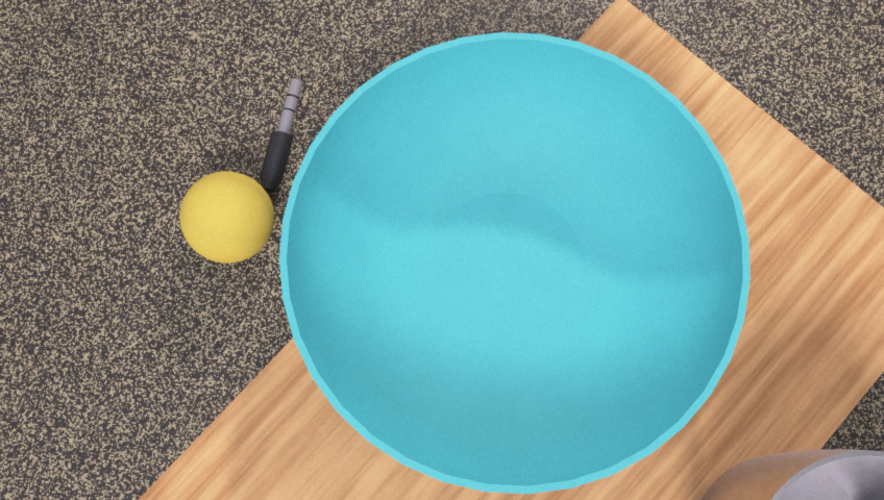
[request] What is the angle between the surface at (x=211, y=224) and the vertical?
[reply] 67°
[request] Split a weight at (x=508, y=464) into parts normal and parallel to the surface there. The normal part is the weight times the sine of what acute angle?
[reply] 28°
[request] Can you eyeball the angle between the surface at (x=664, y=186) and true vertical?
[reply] 38°
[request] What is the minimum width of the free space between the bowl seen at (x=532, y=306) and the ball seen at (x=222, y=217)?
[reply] 23 millimetres
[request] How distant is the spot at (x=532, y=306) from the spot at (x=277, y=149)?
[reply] 145 millimetres
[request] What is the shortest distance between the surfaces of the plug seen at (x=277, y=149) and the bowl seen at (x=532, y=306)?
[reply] 40 millimetres
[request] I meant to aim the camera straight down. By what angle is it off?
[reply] 12°
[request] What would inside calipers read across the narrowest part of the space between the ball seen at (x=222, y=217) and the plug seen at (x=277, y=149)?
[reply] 4 millimetres
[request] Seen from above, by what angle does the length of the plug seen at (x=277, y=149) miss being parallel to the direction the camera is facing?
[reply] 14°
